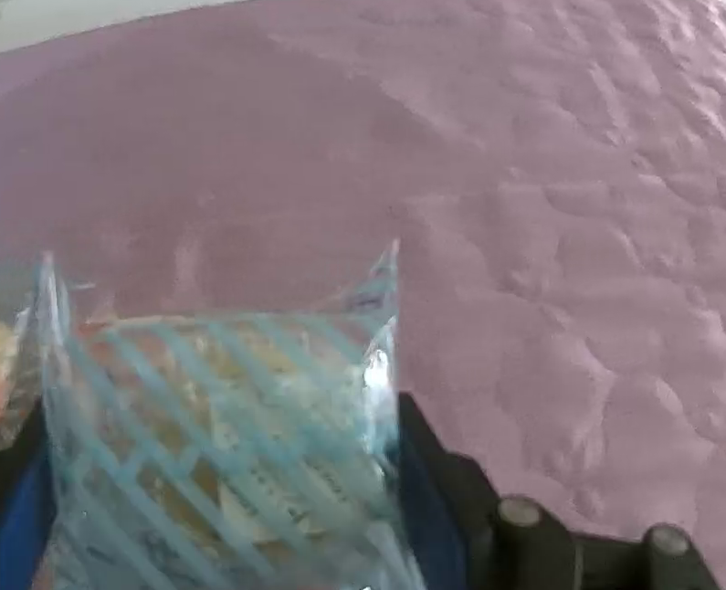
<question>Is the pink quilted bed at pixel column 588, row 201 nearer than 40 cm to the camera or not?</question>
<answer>yes</answer>
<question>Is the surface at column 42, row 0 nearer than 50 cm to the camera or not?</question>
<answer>no</answer>
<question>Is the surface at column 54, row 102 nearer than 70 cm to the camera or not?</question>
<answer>yes</answer>
